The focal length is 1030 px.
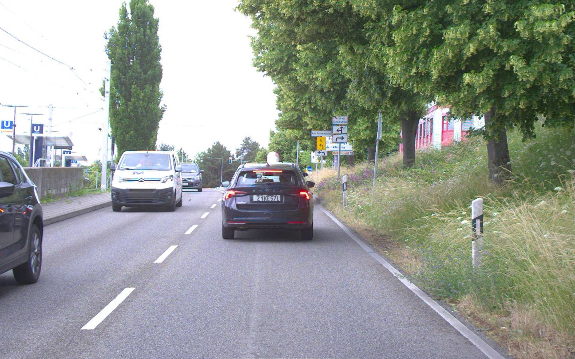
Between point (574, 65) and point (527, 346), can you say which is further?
point (574, 65)

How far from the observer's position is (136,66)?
6286 cm

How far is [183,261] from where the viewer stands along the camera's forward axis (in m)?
15.6

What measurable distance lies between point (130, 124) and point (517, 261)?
54.1 m

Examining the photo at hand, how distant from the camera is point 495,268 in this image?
37.4ft

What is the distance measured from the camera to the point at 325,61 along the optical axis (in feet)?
108

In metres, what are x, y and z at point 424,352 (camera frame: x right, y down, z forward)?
(1.12, 1.42, 8.28)

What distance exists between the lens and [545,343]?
28.1 ft

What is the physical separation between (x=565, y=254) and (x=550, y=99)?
6.36 m

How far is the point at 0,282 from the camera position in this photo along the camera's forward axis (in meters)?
10.6

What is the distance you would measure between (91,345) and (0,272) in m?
2.56

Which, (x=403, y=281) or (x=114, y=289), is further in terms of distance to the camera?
(x=403, y=281)

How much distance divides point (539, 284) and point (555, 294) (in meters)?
0.96

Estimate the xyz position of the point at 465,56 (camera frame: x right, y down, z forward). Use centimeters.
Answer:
(268, -177, 1530)

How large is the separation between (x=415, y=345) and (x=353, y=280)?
4.73 meters

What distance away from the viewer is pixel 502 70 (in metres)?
15.1

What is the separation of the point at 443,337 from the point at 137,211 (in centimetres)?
2192

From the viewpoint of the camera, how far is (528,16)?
15.0 meters

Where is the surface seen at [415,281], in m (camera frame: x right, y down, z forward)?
(1.52, 1.23, 12.05)

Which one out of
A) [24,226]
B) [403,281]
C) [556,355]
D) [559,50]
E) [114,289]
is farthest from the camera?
[559,50]

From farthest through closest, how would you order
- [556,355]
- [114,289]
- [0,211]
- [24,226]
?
1. [114,289]
2. [24,226]
3. [0,211]
4. [556,355]

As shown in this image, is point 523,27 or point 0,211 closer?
point 0,211

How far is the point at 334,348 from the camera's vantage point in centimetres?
844
